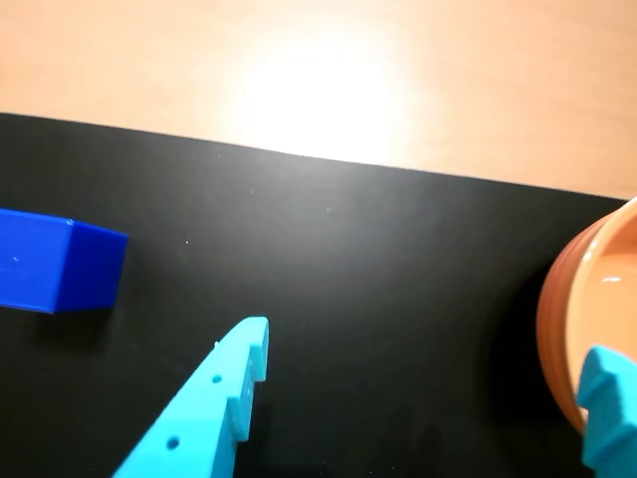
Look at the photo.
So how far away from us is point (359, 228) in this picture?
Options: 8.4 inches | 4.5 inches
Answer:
8.4 inches
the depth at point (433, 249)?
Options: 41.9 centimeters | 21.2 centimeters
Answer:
21.2 centimeters
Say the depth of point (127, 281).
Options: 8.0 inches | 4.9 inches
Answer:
8.0 inches
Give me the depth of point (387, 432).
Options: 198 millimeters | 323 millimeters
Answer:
198 millimeters
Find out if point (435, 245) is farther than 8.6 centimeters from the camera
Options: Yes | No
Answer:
Yes
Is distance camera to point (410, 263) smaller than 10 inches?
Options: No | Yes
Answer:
Yes
